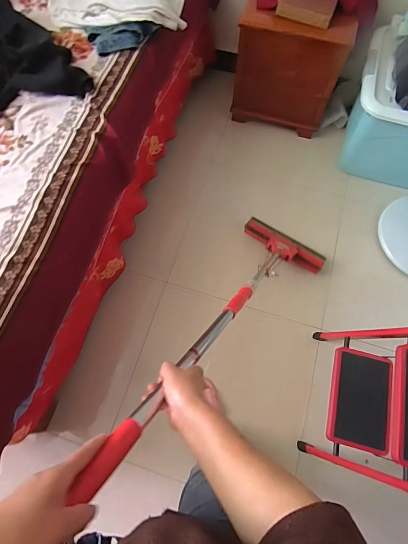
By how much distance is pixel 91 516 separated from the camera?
0.322 meters

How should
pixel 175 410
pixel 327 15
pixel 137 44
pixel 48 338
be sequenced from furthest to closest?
pixel 327 15, pixel 137 44, pixel 48 338, pixel 175 410

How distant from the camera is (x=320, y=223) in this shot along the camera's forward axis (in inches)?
55.40

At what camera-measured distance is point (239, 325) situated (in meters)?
1.237

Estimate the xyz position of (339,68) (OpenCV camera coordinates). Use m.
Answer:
(0.490, -0.738, 1.176)

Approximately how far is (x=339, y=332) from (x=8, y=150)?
3.697 ft

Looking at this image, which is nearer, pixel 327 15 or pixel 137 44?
pixel 137 44

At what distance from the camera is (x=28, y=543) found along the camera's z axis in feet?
0.882

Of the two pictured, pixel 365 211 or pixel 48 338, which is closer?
pixel 48 338

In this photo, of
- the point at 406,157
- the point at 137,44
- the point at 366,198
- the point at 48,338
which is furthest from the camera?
the point at 366,198

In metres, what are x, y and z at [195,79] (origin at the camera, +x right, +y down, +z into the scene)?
(-0.038, -0.909, 1.537)

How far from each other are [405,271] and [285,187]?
0.602 meters

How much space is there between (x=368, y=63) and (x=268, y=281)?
2.813 feet

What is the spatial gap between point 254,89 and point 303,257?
73.6 cm

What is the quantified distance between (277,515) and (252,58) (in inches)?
55.61

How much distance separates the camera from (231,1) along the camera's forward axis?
1349 mm

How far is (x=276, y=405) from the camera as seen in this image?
1.137 metres

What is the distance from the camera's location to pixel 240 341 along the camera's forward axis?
4.013 ft

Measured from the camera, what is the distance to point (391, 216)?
4.270 ft

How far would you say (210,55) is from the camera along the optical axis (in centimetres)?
151.5

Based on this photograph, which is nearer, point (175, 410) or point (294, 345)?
point (175, 410)

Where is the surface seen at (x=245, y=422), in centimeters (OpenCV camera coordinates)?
(13.8, 50.0, 112.0)

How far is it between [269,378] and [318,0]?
1304mm
